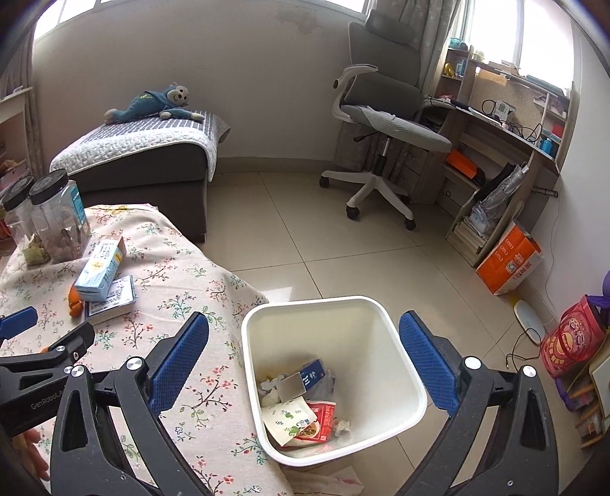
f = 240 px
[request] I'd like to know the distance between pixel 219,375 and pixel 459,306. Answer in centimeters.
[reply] Approx. 89.0 cm
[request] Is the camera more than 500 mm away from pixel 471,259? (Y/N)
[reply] Y
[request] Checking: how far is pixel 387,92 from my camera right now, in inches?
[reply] Approx. 38.2 in
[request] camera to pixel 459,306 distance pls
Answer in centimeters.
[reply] Approx. 76.5 cm
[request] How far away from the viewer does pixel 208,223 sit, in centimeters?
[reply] Approx. 86.5 cm
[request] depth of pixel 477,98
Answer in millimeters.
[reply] Approx. 1022 mm
